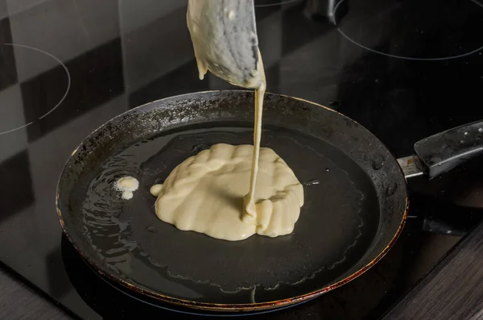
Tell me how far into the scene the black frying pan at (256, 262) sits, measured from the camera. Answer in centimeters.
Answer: About 70.6 centimeters.
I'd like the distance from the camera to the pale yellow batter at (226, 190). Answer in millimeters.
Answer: About 753 millimeters.
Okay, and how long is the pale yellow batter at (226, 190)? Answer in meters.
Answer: My estimate is 0.108 meters.
